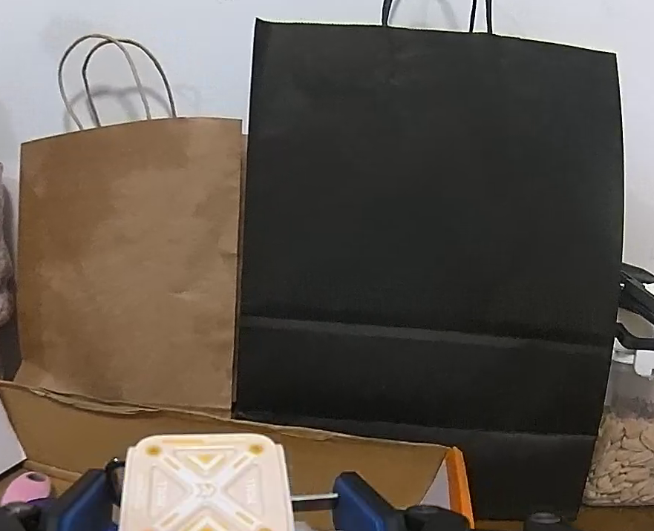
So how far away from us is the surface at [241, 68] in this picture? Answer: 43.6 cm.
Report the depth value at the surface at [552, 239]. Answer: 32.8 cm.
Estimate the distance between the camera and the surface at [234, 270]. Answer: 38.5 cm.
Length of the straight line joining the surface at [360, 93] and the surface at [552, 239]? Answer: 14.8 cm.
